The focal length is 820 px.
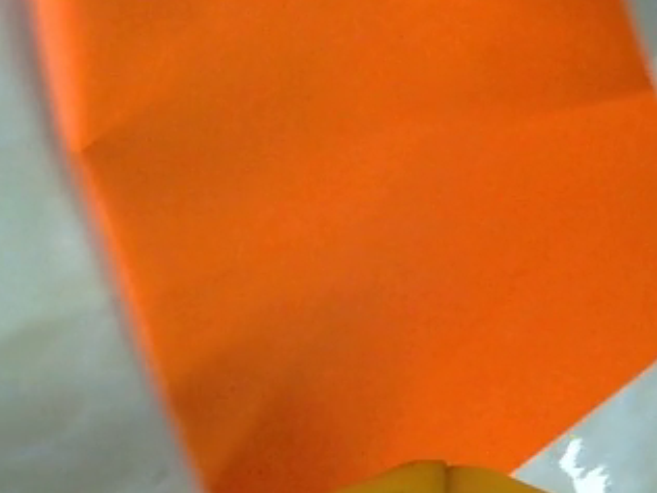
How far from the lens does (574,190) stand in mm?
147

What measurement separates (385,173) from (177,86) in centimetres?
3.5

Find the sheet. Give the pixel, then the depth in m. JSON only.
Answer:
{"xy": [350, 161], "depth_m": 0.112}

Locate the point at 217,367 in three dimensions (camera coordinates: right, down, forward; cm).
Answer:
(-1.4, 1.5, 10.7)

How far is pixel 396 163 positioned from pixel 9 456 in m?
0.061

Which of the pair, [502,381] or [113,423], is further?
[502,381]

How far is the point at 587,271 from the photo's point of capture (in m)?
0.154

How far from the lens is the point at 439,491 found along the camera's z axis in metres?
0.084

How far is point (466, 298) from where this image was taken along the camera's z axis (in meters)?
0.135

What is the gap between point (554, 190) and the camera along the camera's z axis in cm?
14.3

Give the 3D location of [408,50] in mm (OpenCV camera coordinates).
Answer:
(11, -28, 114)

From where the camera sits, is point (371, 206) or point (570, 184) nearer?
point (371, 206)

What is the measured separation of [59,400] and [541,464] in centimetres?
10.9

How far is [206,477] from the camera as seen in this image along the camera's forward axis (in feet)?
0.361

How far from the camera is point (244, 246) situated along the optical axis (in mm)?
105

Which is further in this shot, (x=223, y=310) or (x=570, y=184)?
(x=570, y=184)

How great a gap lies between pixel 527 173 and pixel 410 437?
0.158 feet

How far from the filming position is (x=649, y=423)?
0.659 ft
